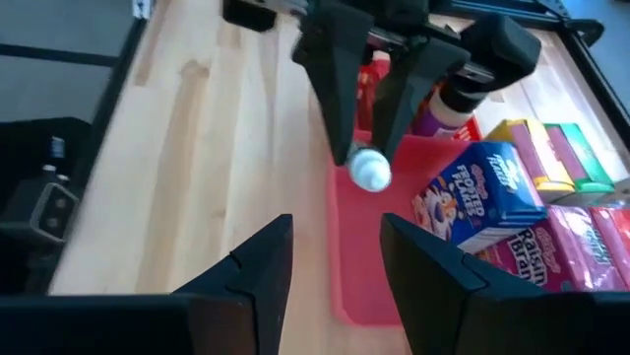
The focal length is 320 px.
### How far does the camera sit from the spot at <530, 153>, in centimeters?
27.2 centimeters

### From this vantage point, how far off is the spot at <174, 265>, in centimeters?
30.2 centimeters

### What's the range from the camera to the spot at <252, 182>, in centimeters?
35.8 centimeters

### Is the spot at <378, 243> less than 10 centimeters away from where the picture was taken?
no

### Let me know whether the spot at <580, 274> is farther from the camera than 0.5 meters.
no

